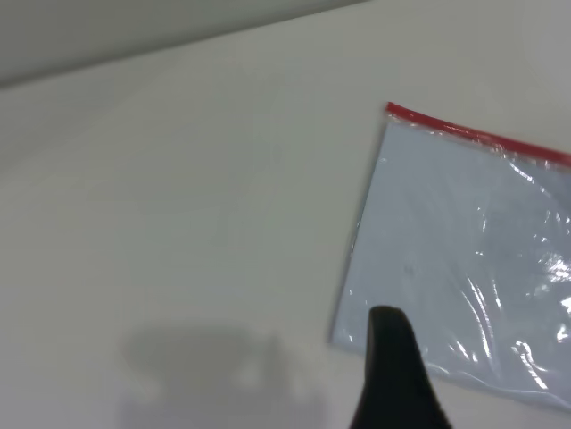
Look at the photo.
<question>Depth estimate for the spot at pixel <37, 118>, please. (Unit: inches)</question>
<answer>19.1 inches.</answer>
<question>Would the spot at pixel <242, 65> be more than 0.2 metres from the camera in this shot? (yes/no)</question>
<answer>Yes.</answer>
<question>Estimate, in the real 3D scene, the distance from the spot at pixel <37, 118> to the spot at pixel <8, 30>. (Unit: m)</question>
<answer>0.074 metres.</answer>
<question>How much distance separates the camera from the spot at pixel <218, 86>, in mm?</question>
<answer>513 millimetres.</answer>
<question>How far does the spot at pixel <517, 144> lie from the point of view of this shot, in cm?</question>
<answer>52.8 centimetres.</answer>
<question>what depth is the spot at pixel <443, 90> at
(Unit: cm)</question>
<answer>53.6 centimetres.</answer>
